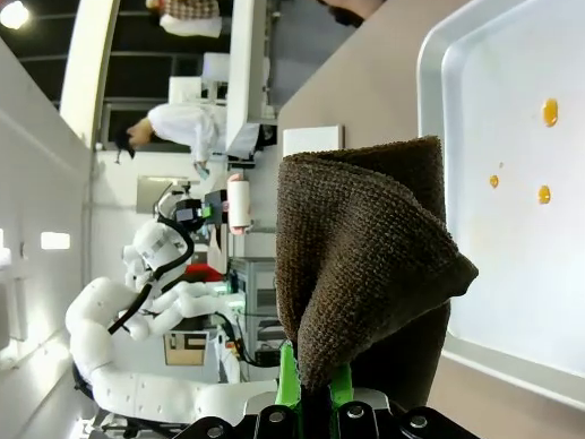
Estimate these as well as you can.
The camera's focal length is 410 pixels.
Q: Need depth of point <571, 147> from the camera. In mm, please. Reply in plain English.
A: Relative to the camera, point <571, 147> sits at a depth of 273 mm.
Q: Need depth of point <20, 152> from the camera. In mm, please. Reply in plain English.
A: Relative to the camera, point <20, 152> sits at a depth of 3097 mm.
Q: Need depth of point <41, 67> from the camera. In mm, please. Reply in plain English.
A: Relative to the camera, point <41, 67> sits at a depth of 5267 mm.
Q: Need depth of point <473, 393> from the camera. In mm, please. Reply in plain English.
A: Relative to the camera, point <473, 393> sits at a depth of 373 mm.
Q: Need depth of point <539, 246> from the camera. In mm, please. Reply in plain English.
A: Relative to the camera, point <539, 246> sits at a depth of 307 mm.
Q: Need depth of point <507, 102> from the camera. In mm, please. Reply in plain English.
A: Relative to the camera, point <507, 102> sits at a depth of 344 mm.
